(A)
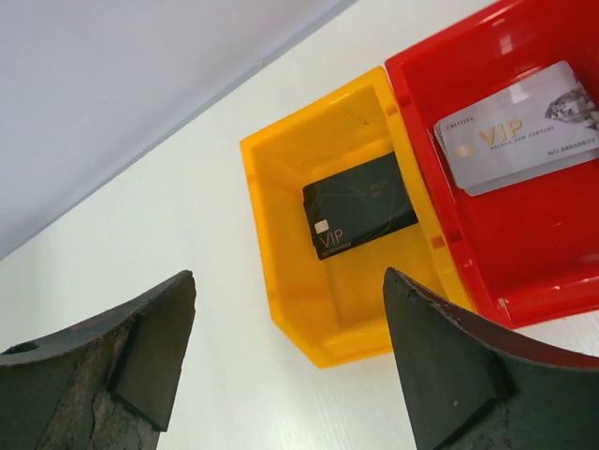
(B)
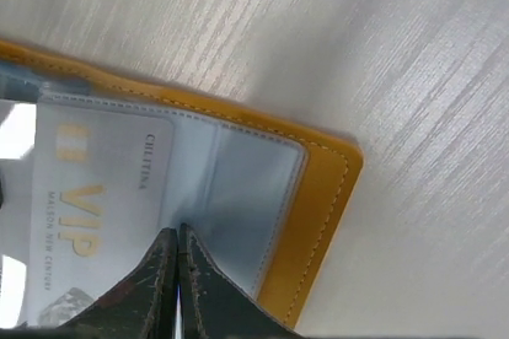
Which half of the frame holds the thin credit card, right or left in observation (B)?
left

